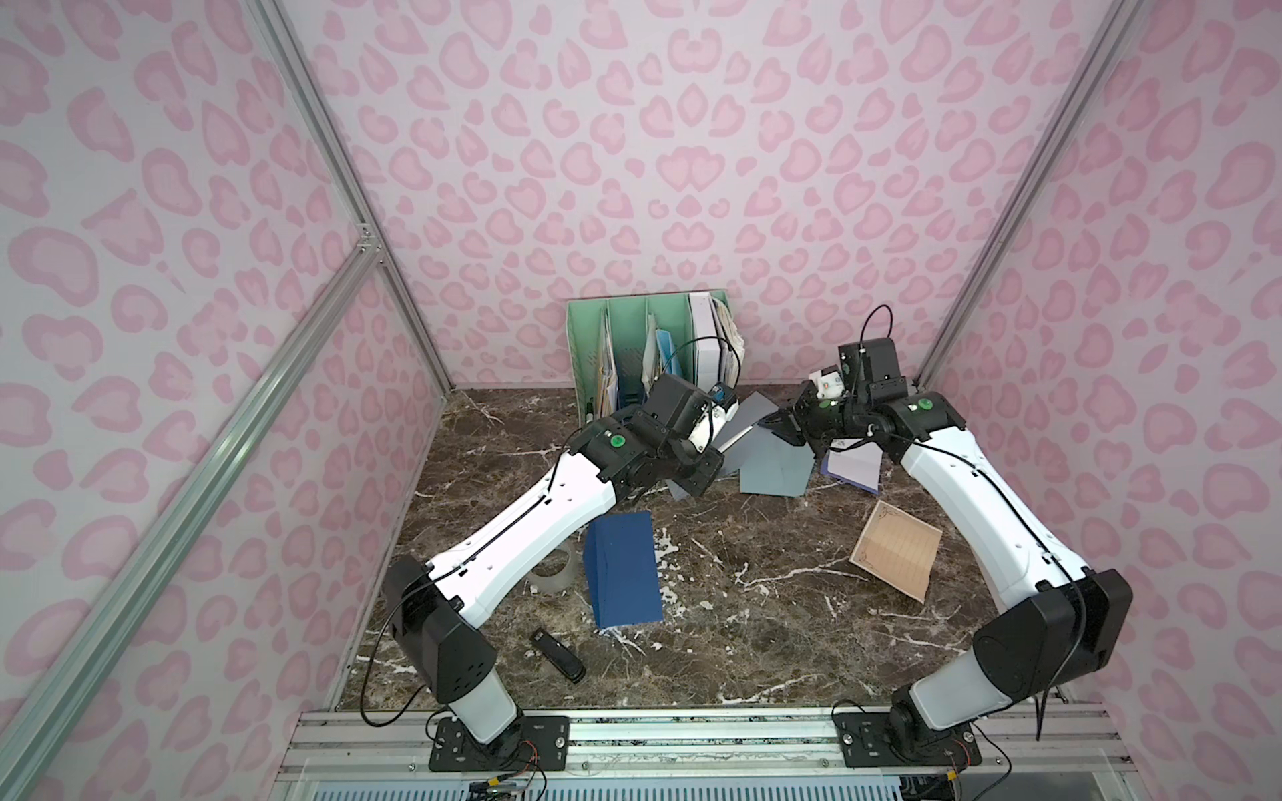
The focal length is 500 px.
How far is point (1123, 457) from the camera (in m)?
0.76
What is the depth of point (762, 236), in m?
0.99
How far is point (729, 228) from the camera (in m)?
0.98
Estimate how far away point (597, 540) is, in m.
0.97
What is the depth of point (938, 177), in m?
0.90
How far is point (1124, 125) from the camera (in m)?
0.74
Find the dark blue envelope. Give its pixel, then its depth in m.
(623, 577), 0.921 m
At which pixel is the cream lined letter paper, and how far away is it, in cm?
(894, 546), 95.6 cm
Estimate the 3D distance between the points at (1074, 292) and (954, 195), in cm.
27.0
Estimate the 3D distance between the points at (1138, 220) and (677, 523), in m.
0.86
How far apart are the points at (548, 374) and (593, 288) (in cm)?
28.0
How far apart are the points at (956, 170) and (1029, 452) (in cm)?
53.5
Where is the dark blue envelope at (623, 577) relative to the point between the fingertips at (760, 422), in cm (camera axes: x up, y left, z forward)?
-28.3, 22.7, 13.0
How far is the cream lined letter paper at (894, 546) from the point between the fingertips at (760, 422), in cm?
40.8
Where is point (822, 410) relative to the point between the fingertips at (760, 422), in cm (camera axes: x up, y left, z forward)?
1.7, -6.1, -11.0
